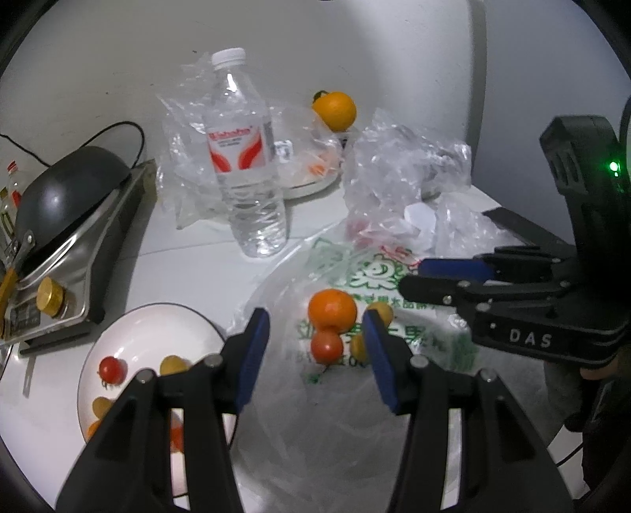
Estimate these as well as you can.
As the image shows it, is the small red tomato at (327, 348) left or right of the white plate at (152, 332)? Format: JSON
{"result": "right"}
Does the small red tomato at (327, 348) have a width above 0.013m? Format: JSON
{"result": true}
